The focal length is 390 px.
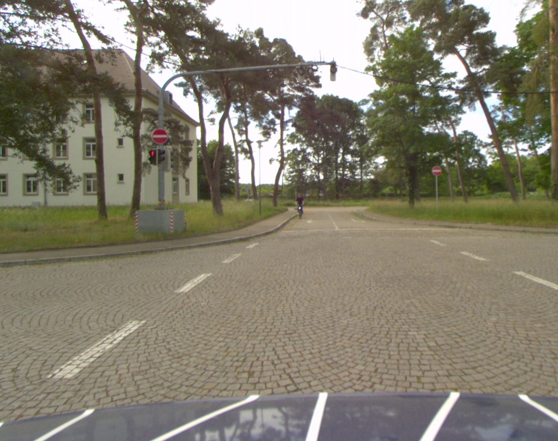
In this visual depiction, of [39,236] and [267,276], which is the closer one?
[267,276]

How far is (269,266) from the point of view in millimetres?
9548

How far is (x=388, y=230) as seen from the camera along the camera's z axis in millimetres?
18479

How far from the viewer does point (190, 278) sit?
332 inches

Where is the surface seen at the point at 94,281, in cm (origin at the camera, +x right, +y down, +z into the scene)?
(-374, 125, 872)

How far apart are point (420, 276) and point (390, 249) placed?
4.07 metres

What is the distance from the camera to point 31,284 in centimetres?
866

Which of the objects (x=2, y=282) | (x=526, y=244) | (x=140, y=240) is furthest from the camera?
(x=140, y=240)

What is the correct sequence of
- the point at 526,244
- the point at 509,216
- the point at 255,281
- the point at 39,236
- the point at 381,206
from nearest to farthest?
1. the point at 255,281
2. the point at 526,244
3. the point at 39,236
4. the point at 509,216
5. the point at 381,206

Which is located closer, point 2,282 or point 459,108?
point 2,282

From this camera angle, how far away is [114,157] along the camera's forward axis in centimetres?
4007

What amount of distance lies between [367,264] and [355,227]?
37.5ft

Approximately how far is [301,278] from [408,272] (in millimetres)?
2378

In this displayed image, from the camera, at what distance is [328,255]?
35.8ft

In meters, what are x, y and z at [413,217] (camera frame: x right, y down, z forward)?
(9.05, -0.19, 24.85)

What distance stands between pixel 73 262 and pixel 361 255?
25.6 ft

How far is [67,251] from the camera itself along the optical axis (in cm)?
1285

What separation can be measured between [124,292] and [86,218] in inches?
870

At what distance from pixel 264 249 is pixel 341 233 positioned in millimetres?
5751

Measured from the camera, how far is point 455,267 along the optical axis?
28.5ft

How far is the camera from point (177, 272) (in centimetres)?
926

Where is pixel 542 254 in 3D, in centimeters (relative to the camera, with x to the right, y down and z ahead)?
(746, 98, 1019)

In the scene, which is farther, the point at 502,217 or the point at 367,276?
the point at 502,217
